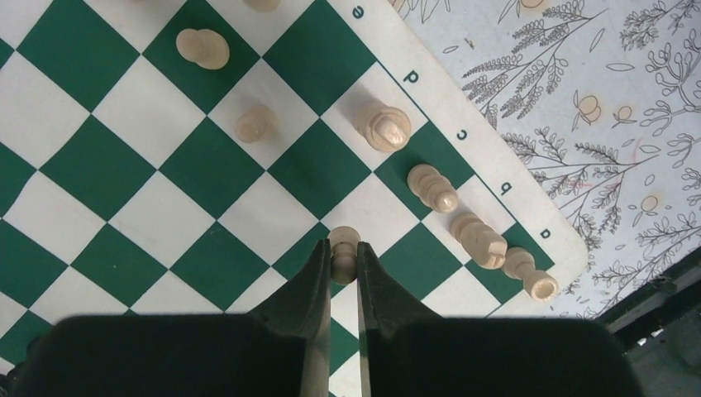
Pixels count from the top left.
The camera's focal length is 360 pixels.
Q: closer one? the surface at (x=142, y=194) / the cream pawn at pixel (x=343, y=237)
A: The cream pawn at pixel (x=343, y=237)
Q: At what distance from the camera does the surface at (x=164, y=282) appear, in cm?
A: Approx. 18.8 centimetres
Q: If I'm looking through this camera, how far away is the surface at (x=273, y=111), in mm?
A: Approx. 165 millimetres
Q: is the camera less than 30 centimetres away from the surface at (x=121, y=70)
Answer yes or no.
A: Yes
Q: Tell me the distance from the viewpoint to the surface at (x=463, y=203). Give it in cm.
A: Approx. 18.5 centimetres
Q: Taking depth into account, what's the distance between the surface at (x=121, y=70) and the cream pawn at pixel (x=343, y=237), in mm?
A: Approx. 124 millimetres
